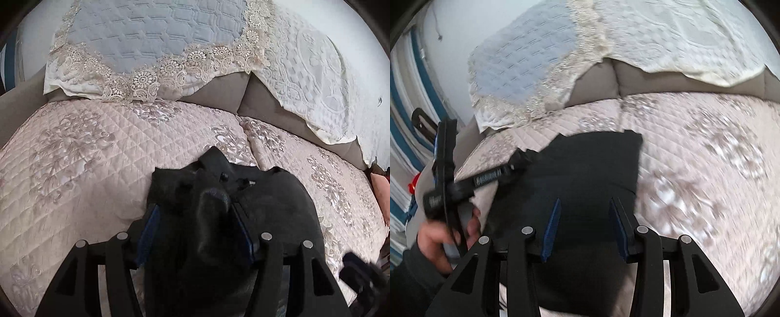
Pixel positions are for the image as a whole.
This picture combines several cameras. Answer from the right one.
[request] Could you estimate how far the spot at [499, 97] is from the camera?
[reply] Looks like 54.0 centimeters.
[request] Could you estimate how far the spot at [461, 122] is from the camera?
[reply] Looks like 113.0 centimeters.
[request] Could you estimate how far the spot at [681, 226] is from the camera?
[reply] Looks like 14.3 centimeters.
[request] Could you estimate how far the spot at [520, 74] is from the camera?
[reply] Looks like 46.7 centimeters.
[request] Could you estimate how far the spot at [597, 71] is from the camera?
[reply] Looks like 43.5 centimeters.
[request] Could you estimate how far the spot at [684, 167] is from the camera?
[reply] Looks like 20.1 centimeters.
